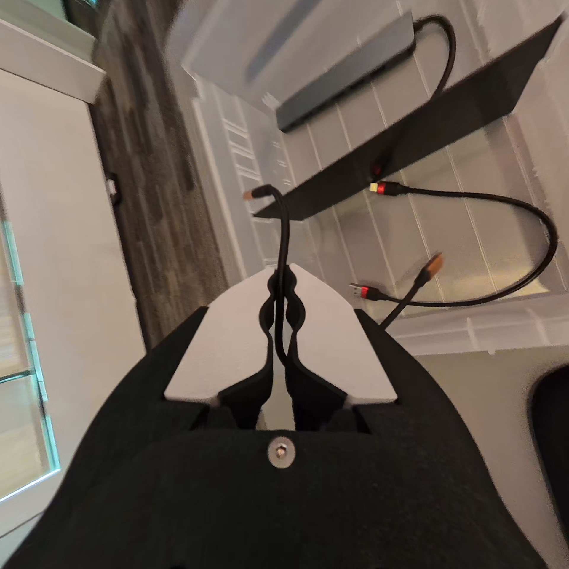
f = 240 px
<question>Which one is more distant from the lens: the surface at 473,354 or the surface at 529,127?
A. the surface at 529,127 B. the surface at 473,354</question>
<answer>B.</answer>
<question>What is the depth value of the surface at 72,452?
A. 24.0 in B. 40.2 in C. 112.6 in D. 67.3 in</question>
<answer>D.</answer>
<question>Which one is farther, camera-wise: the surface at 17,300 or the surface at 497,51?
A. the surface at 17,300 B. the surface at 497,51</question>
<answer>A.</answer>
